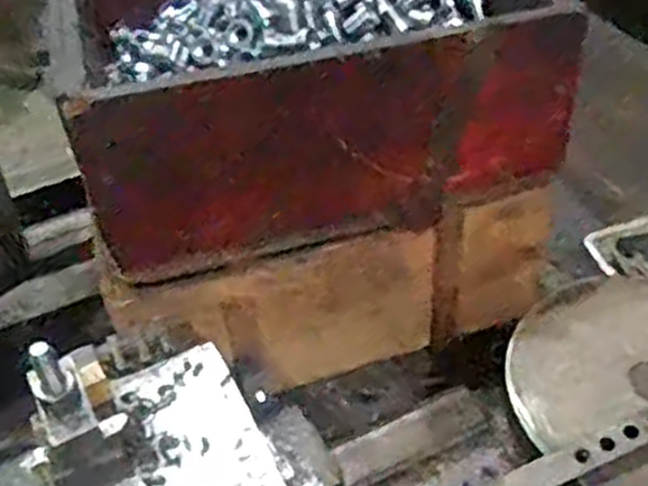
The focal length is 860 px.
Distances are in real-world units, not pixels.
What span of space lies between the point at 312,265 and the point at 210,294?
80mm

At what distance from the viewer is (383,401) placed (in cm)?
74.2

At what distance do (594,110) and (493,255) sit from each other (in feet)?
5.657

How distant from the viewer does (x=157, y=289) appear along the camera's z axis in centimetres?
61.5

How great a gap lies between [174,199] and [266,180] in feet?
0.214

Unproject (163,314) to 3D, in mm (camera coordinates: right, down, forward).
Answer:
(-115, 51, 631)

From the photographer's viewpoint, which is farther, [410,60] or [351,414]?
[351,414]

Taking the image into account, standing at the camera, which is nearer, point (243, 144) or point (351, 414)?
point (243, 144)

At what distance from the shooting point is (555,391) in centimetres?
55.7

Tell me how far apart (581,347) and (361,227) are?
0.183 meters

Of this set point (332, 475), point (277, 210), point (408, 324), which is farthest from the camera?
point (408, 324)

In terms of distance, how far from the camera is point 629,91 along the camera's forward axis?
2192 millimetres

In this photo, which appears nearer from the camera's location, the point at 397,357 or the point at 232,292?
the point at 232,292

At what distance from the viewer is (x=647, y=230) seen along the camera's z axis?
0.805 m

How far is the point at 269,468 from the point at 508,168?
0.296 m

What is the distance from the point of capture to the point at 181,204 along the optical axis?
57.9cm

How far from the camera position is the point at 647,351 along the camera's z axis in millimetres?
576

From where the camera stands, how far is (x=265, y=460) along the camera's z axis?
0.481m

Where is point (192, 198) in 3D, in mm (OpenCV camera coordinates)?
(-88, -30, 579)

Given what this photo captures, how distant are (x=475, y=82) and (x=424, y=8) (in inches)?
4.01

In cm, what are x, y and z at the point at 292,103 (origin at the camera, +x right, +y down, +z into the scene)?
(-2.1, -9.1, 56.3)

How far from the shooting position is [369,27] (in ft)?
2.085

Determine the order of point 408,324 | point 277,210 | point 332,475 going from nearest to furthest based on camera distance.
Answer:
point 332,475 < point 277,210 < point 408,324
